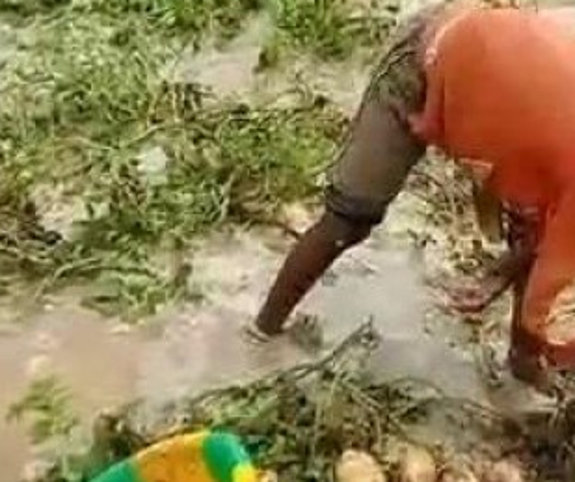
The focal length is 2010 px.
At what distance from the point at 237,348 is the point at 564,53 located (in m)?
1.10

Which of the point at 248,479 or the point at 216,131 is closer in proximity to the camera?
the point at 248,479

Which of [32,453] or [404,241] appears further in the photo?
[404,241]

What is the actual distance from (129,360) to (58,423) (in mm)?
297

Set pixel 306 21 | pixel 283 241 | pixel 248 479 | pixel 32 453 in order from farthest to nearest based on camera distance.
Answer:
pixel 306 21, pixel 283 241, pixel 32 453, pixel 248 479

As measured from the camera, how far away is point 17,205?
4.81 meters

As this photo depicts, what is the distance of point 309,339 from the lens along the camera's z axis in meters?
4.46

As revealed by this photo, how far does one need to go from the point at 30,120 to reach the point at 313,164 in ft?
2.47

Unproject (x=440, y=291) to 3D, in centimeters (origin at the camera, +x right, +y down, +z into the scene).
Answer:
(35, 12, 465)

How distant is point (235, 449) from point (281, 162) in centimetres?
174

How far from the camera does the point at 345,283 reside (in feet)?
15.4

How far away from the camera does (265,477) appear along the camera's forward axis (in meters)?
3.63

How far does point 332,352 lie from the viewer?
14.2ft

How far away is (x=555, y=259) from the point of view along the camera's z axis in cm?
370

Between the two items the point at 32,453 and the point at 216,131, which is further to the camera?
the point at 216,131

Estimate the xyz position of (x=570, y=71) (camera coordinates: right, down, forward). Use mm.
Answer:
(521, -312, 3705)

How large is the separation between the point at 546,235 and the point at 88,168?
1.63m

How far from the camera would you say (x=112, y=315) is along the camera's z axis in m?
4.52

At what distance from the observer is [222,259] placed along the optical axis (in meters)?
4.74

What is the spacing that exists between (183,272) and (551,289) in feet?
3.89

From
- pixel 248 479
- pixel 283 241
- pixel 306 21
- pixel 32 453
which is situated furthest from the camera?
pixel 306 21

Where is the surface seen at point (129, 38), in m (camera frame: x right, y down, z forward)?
(-0.44, -0.56, 5.59)

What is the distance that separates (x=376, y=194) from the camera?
4.13 metres
